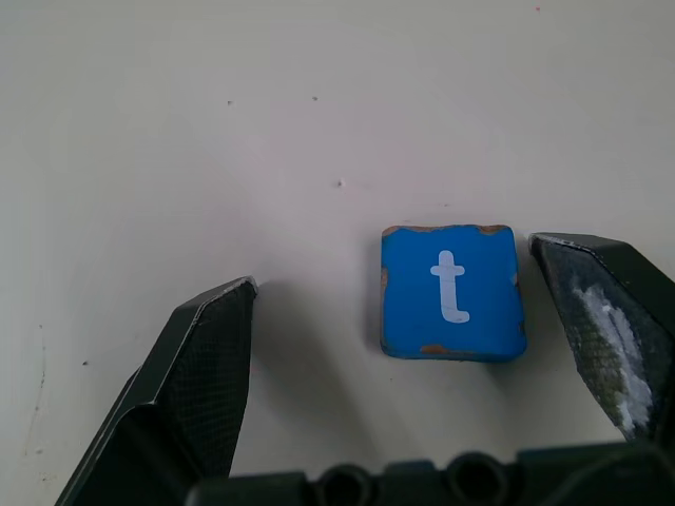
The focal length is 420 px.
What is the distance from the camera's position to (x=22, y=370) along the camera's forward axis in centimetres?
11.1

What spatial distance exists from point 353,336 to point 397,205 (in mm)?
40

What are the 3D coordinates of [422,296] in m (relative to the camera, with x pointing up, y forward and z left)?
(-0.010, 0.096, -0.021)

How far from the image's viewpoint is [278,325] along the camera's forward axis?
0.108m

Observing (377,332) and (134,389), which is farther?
(377,332)

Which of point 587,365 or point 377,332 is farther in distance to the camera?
point 377,332

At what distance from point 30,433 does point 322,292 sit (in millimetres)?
83

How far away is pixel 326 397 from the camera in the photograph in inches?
3.95

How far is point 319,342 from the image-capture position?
0.346 ft

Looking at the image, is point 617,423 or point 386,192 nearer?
point 617,423

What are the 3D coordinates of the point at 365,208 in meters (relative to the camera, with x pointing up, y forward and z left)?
(0.013, 0.119, -0.010)

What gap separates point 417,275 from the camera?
9.8cm

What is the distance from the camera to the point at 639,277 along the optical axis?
0.224 ft

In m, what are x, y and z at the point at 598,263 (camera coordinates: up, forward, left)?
(-0.002, 0.074, -0.048)

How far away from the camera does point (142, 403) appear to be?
60 mm

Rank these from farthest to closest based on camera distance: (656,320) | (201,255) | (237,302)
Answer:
(201,255) > (237,302) > (656,320)

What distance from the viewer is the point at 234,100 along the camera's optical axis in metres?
0.140

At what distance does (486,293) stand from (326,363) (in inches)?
1.65

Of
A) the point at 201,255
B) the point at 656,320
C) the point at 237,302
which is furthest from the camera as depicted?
the point at 201,255

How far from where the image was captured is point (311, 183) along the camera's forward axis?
0.124 metres

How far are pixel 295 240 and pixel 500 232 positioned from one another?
54mm

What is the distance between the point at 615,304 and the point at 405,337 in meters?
0.040
